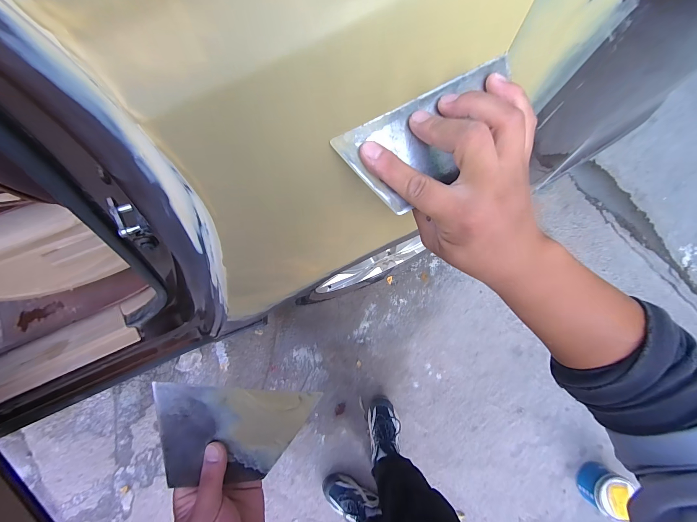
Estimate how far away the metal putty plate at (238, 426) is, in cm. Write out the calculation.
Edge pixels: (151, 384), (322, 395)
True size ≈ 18.6 cm
Apparent size = √((322 - 151)² + (395 - 384)²) = 171 px
Focal length ≈ 300 px
Distance from the camera = focal length × true size / apparent size = 300 × 18.6 / 171 = 32.6 cm
